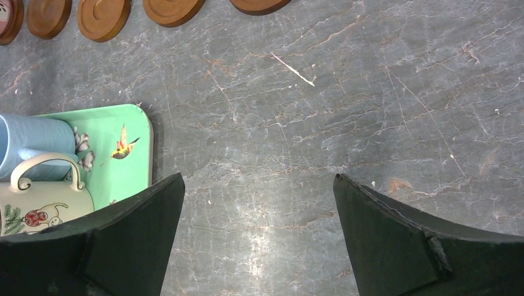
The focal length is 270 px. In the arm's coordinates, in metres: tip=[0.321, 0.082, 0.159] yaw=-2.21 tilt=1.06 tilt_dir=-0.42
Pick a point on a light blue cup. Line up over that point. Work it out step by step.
Light blue cup: at (33, 135)
Where the gripper would land: (309, 180)
Error right in the picture ≈ -0.370 m
Error up in the picture ≈ 0.062 m
Picture right, in the arm's axes = (cos(yaw), sin(yaw)) = (cos(-2.21), sin(-2.21)) = (-0.597, -0.803)
Picture up, in the arm's axes = (-sin(yaw), cos(yaw)) = (0.803, -0.597)
Move = error right × picture right + error up × picture up = -0.370 × (-0.597, -0.803) + 0.062 × (0.803, -0.597) = (0.271, 0.260) m
Goal = tip + move = (0.321, 0.082) + (0.271, 0.260) = (0.592, 0.342) m
Distance to move = √(0.271² + 0.260²) = 0.376 m
Lined up before moving (within 0.02 m)? 0.376 ≥ 0.02, so no
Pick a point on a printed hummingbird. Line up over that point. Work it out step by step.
Printed hummingbird: at (124, 147)
Where the gripper would land: (309, 180)
Error right in the picture ≈ -0.267 m
Error up in the picture ≈ 0.049 m
Picture right, in the arm's axes = (cos(yaw), sin(yaw)) = (cos(-2.21), sin(-2.21)) = (-0.597, -0.803)
Picture up, in the arm's axes = (-sin(yaw), cos(yaw)) = (0.803, -0.597)
Move = error right × picture right + error up × picture up = -0.267 × (-0.597, -0.803) + 0.049 × (0.803, -0.597) = (0.199, 0.185) m
Goal = tip + move = (0.321, 0.082) + (0.199, 0.185) = (0.520, 0.267) m
Distance to move = √(0.199² + 0.185²) = 0.272 m
Lined up before moving (within 0.02 m)? 0.272 ≥ 0.02, so no
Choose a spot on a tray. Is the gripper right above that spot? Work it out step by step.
Tray: at (117, 176)
Where the gripper would land: (309, 180)
Error right in the picture ≈ -0.280 m
Error up in the picture ≈ 0.008 m
Picture right, in the arm's axes = (cos(yaw), sin(yaw)) = (cos(-2.21), sin(-2.21)) = (-0.597, -0.803)
Picture up, in the arm's axes = (-sin(yaw), cos(yaw)) = (0.803, -0.597)
Move = error right × picture right + error up × picture up = -0.280 × (-0.597, -0.803) + 0.008 × (0.803, -0.597) = (0.174, 0.220) m
Goal = tip + move = (0.321, 0.082) + (0.174, 0.220) = (0.495, 0.302) m
Distance to move = √(0.174² + 0.220²) = 0.280 m
Lined up (within 0.02 m)? 0.280 ≥ 0.02, so no
